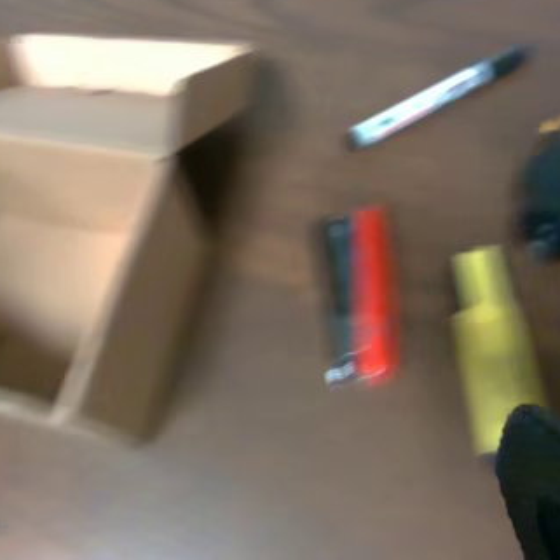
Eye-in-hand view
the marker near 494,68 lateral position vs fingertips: Right: 0.180 metres
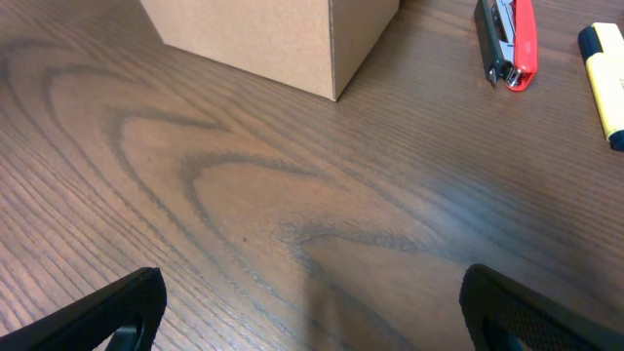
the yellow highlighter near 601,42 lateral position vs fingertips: Right: 0.221 metres
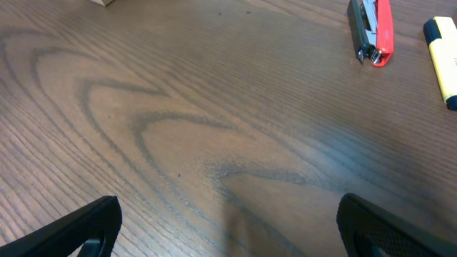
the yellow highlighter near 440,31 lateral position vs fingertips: Right: 0.221 metres
